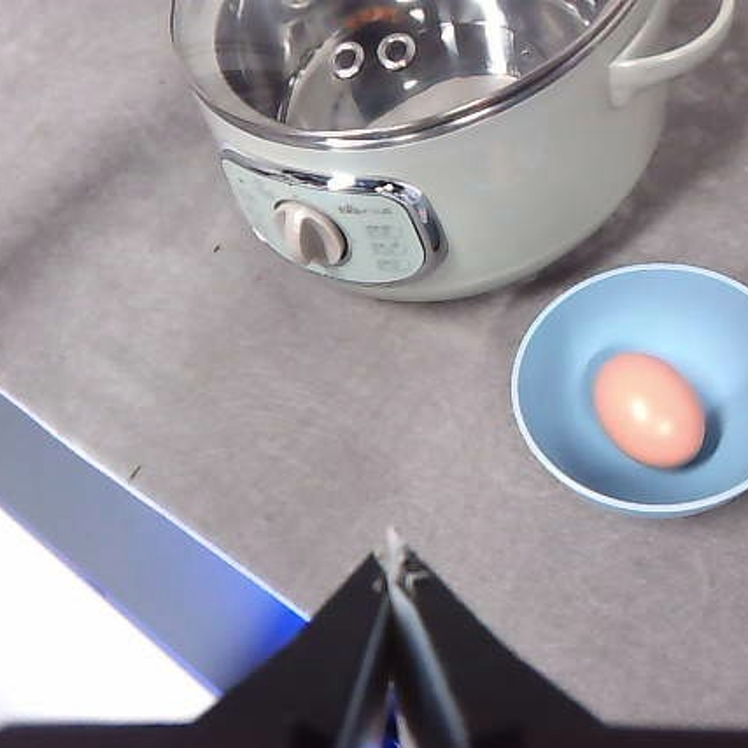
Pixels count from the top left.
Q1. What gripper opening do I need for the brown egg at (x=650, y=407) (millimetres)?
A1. 59 mm

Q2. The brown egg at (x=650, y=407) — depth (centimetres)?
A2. 35.7 cm

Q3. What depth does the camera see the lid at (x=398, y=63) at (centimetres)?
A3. 49.8 cm

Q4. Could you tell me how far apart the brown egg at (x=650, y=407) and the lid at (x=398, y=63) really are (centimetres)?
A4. 28.3 cm

